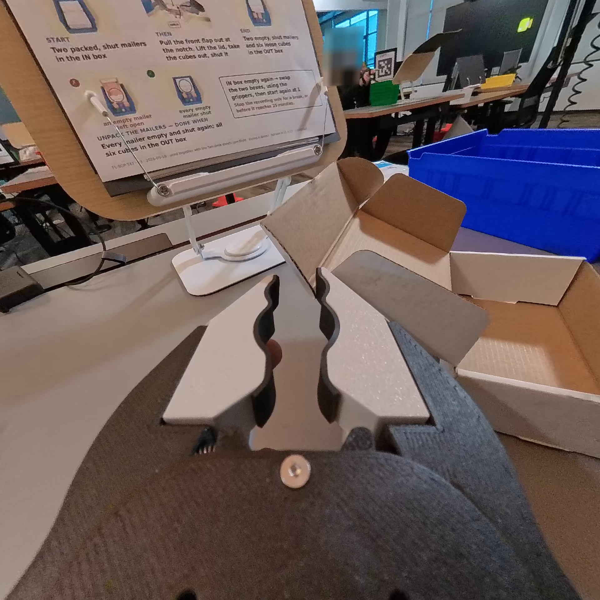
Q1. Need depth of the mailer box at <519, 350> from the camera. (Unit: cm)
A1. 21.3 centimeters

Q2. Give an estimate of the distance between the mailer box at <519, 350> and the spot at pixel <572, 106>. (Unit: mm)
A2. 7488 millimeters

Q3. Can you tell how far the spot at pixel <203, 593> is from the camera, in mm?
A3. 37 millimeters

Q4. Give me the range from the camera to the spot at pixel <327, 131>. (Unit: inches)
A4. 13.1 inches

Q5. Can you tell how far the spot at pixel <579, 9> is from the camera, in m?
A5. 0.751 meters

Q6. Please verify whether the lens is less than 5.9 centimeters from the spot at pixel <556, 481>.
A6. no

